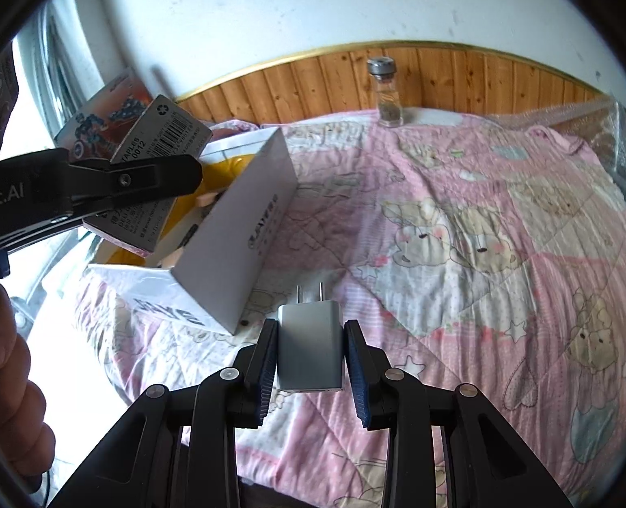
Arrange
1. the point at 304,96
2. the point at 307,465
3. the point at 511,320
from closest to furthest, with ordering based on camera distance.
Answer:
the point at 307,465, the point at 511,320, the point at 304,96

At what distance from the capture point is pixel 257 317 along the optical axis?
280 millimetres

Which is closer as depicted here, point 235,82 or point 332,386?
point 332,386

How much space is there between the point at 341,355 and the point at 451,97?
2.371ft

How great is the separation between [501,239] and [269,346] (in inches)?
12.70

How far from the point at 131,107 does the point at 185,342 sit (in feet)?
3.183

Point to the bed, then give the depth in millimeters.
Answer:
[454,245], 275 millimeters

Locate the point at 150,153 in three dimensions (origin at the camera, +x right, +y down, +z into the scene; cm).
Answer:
(-7.0, -4.5, 8.6)

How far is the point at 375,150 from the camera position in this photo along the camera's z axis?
0.487m

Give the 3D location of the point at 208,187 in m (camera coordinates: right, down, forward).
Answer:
(-0.228, -0.148, 0.503)

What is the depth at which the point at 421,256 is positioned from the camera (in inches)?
11.14

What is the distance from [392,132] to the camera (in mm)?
537

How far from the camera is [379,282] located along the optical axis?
273 millimetres

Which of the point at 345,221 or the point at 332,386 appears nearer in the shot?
the point at 332,386

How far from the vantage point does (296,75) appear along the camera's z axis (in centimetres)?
60.6

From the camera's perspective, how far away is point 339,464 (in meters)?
0.153

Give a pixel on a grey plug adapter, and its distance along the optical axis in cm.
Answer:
[310,346], 10.6 cm

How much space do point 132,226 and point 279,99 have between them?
775 millimetres

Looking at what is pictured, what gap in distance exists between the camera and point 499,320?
20.0 cm
